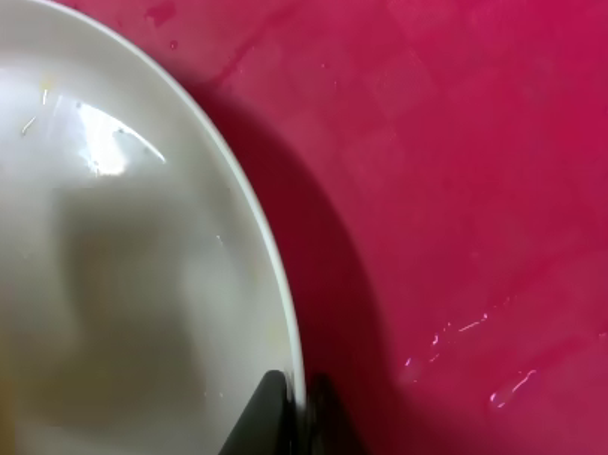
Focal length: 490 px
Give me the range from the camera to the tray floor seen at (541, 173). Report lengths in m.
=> Roughly 0.097 m from the viewpoint.
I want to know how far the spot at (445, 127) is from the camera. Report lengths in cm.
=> Somewhere near 10.2 cm.
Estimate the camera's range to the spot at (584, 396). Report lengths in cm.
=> Estimated at 9.3 cm.
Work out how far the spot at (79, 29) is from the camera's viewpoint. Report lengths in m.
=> Estimated at 0.108 m.
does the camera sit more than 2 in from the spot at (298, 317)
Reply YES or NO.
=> YES.
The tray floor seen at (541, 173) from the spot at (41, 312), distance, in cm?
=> About 11.7 cm apart.
